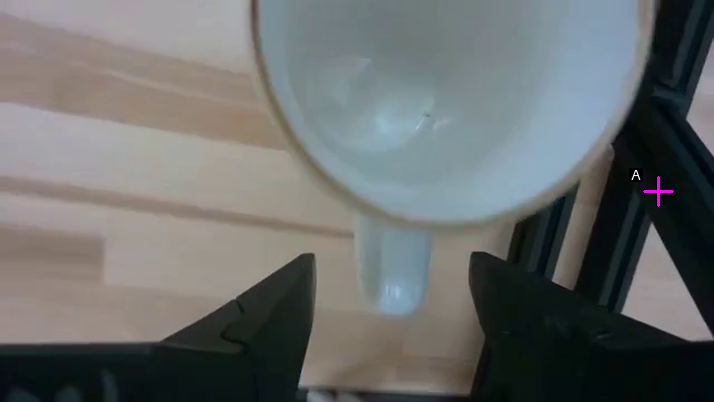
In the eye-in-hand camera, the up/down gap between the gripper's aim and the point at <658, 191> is 0.01 meters up.
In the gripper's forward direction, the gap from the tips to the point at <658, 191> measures 0.04 meters.
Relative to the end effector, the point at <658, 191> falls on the right.
